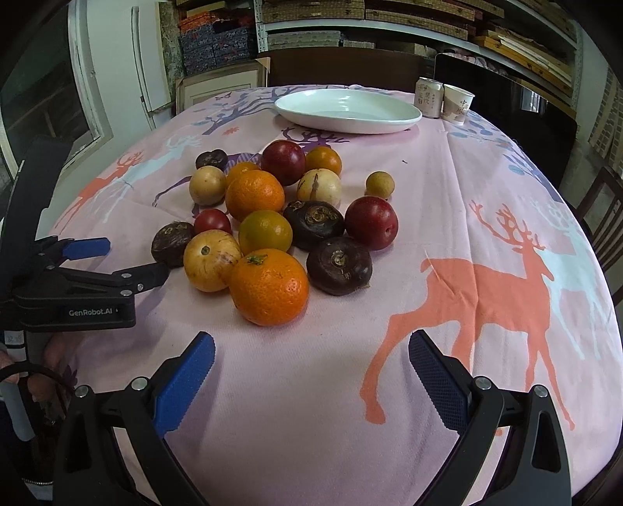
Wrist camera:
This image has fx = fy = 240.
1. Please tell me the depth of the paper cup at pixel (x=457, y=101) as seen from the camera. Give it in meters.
roughly 0.345 meters
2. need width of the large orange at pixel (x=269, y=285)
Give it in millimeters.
roughly 43 millimeters
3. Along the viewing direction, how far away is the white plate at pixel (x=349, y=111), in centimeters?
roughly 39.1 centimeters
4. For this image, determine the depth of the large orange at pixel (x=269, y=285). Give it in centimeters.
roughly 11.9 centimeters
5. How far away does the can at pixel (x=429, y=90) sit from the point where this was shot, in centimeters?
roughly 36.0 centimeters
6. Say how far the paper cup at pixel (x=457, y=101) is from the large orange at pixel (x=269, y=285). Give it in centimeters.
roughly 53.2 centimeters
